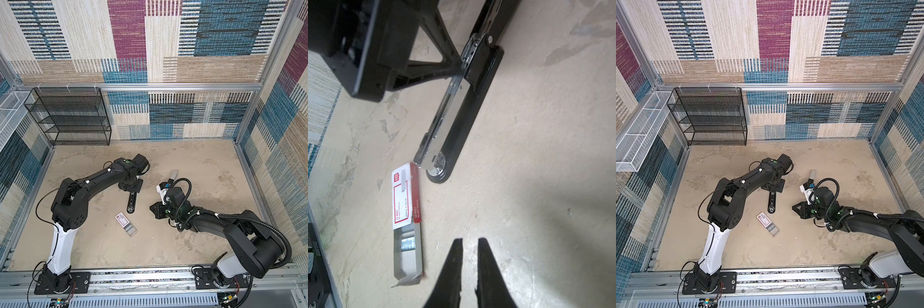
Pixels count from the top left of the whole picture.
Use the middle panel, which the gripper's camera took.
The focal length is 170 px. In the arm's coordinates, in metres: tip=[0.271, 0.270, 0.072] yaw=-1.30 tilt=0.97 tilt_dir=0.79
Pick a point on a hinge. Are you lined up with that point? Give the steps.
Hinge: at (489, 40)
Spot straight below the gripper: (509, 239)
Offset right in the picture ~ 0.005 m (measured in the arm's xy plane; from this camera angle, the point appears left of the landing spot)
Offset up in the picture ~ 0.168 m
Picture right, in the arm's axes = (cos(yaw), sin(yaw)) = (cos(-1.30), sin(-1.30)) = (0.267, -0.964)
Picture up, in the arm's axes = (-sin(yaw), cos(yaw)) = (0.964, 0.267)
Move = offset right * picture right + offset up * picture up = 0.005 * (0.267, -0.964) + 0.168 * (0.964, 0.267) = (0.163, 0.040) m
Target = tip + move = (0.271, 0.270) + (0.163, 0.040) = (0.434, 0.310) m
Distance to move = sqrt(0.163**2 + 0.040**2) = 0.168 m
Lined up (within 0.02 m)? 0.168 >= 0.02, so no
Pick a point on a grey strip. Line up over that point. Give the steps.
Grey strip: at (408, 243)
Spot straight below the gripper: (509, 239)
Offset right in the picture ~ -0.119 m
Offset up in the picture ~ -0.011 m
Picture right, in the arm's axes = (cos(yaw), sin(yaw)) = (cos(-1.30), sin(-1.30)) = (0.267, -0.964)
Picture up, in the arm's axes = (-sin(yaw), cos(yaw)) = (0.964, 0.267)
Move = offset right * picture right + offset up * picture up = -0.119 * (0.267, -0.964) + (-0.011) * (0.964, 0.267) = (-0.042, 0.112) m
Target = tip + move = (0.271, 0.270) + (-0.042, 0.112) = (0.229, 0.382) m
Distance to move = sqrt((-0.042)**2 + 0.112**2) = 0.120 m
Lined up already (within 0.02 m)? 0.120 >= 0.02, so no
